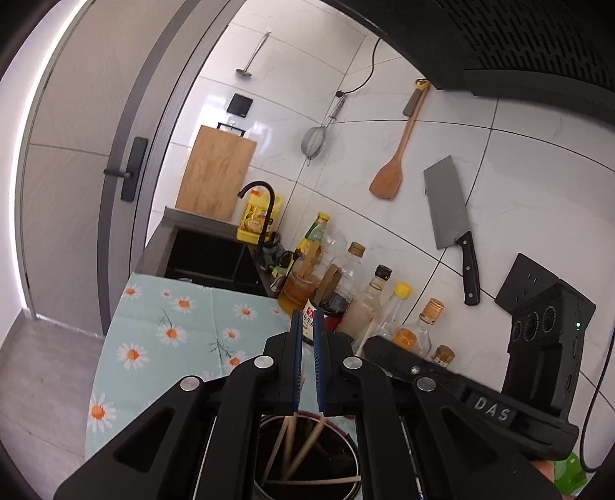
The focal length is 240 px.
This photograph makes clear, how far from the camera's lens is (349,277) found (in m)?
0.515

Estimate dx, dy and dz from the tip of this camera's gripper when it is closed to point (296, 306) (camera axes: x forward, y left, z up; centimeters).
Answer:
(49.9, 3.2, -9.7)

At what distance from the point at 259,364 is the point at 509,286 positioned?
0.383 metres

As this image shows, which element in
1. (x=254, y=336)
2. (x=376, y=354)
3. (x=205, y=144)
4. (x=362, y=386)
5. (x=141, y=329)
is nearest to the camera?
(x=362, y=386)

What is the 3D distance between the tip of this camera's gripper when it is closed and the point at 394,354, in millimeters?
65

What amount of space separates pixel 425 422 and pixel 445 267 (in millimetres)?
408

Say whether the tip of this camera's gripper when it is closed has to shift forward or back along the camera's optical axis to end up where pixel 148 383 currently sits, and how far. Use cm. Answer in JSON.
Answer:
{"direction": "forward", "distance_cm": 13.8}

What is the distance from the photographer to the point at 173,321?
0.422m

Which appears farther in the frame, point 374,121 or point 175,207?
point 175,207

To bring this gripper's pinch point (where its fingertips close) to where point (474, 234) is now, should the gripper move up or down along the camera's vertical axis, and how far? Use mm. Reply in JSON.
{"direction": "up", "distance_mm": 76}

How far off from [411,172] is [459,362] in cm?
42.3

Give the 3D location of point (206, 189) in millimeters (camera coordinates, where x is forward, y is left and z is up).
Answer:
(901, 430, 282)

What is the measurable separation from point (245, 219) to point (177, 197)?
12.76 inches

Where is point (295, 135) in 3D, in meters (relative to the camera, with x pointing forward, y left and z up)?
(0.962, 0.062, 0.541)

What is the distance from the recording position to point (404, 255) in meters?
0.483

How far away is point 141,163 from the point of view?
2.500ft

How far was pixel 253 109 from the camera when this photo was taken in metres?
0.837

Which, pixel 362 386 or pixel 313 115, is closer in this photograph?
pixel 362 386

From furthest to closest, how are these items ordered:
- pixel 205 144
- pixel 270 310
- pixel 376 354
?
pixel 205 144 → pixel 270 310 → pixel 376 354

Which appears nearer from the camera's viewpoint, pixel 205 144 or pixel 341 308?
pixel 341 308

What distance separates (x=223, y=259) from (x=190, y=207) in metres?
0.267

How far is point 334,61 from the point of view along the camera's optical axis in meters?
0.841

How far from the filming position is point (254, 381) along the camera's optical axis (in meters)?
0.070

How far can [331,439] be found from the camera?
0.585ft

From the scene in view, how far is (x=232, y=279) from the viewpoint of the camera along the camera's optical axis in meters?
1.037

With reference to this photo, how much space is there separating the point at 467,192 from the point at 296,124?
2.688 ft

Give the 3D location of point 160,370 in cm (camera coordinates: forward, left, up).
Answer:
(30.2, 24.4, -18.7)
